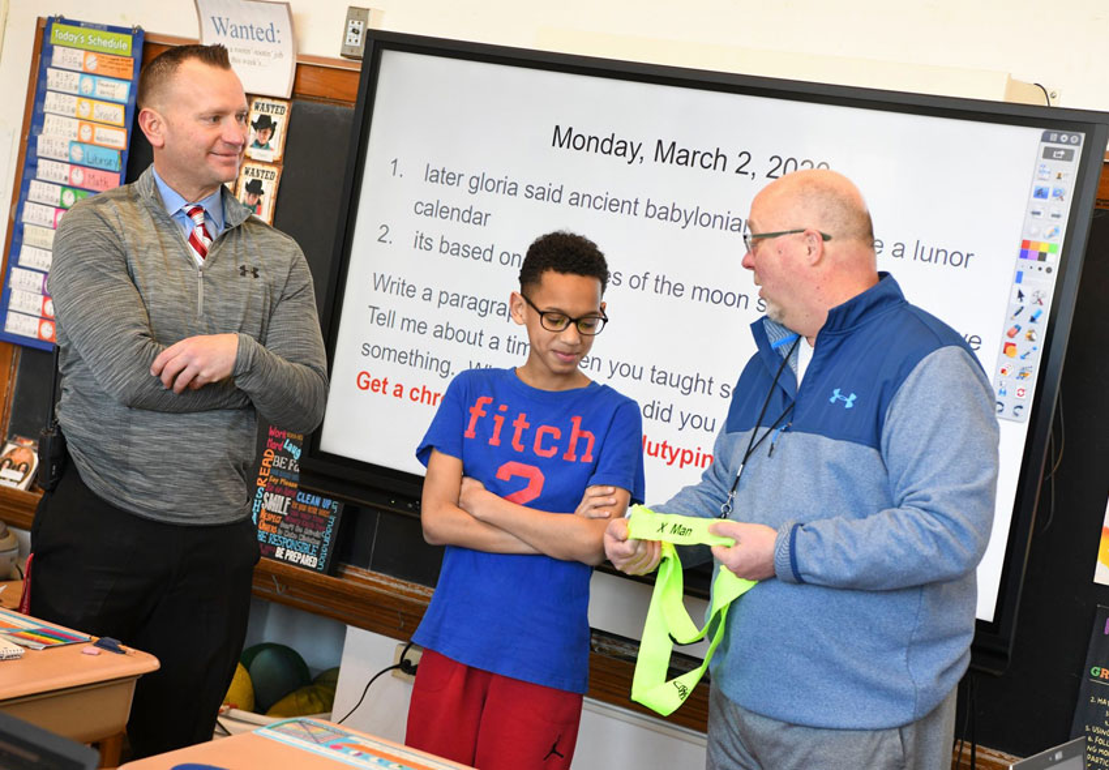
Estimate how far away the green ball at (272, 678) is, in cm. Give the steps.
Edges: (249, 647), (267, 712)
True size ≈ 22.5 cm
Apparent size = √((267 − 249)² + (712 − 647)²) = 67 px
Focal length ≈ 1120 px
Depth = focal length × true size / apparent size = 1120 × 22.5 / 67 = 376.1 cm
